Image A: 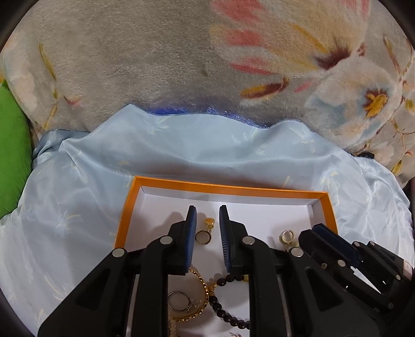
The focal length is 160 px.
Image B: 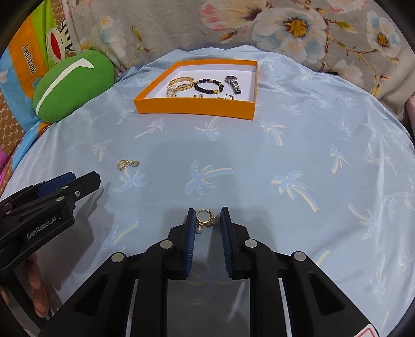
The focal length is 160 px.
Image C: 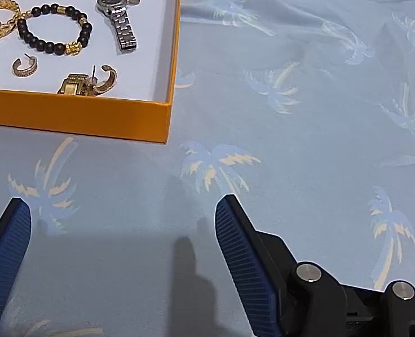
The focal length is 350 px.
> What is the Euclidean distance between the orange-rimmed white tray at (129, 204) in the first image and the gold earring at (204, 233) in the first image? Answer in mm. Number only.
74
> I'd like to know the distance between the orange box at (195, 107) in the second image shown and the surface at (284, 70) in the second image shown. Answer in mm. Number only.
256
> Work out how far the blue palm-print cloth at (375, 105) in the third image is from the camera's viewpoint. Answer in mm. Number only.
230
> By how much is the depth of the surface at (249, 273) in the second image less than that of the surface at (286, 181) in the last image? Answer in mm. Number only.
121
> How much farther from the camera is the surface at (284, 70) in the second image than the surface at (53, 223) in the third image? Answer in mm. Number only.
145
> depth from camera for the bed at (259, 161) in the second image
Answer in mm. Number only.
170
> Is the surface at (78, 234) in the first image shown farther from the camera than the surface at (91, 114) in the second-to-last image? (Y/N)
N.
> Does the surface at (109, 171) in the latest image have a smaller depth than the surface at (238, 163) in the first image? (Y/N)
N.
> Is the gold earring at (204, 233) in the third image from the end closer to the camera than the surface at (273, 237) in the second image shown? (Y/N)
N.
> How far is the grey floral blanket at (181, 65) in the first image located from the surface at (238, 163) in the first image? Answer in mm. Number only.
120
